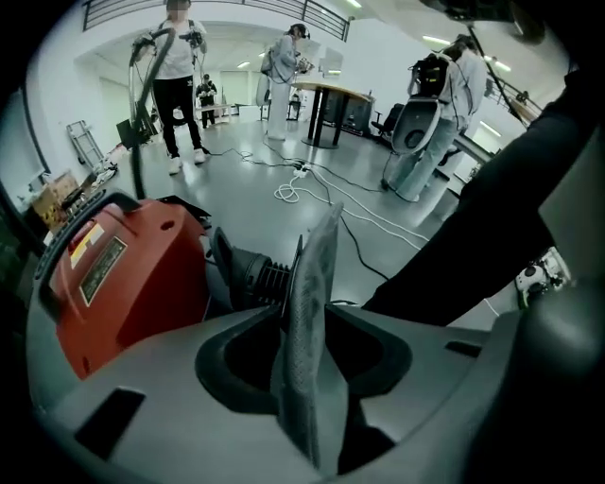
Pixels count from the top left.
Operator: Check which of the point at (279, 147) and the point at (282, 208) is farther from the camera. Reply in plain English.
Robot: The point at (279, 147) is the more distant one.
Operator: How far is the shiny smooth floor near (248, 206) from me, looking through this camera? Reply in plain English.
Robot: Looks like 30.8in.
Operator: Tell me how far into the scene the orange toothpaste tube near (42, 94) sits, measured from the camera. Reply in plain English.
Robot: I can't answer that: there isn't an orange toothpaste tube in the photo.
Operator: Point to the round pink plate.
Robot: I don't see the round pink plate anywhere in the frame.
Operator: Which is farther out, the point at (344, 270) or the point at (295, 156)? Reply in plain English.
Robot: Farther: the point at (295, 156)
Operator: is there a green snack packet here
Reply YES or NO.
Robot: NO
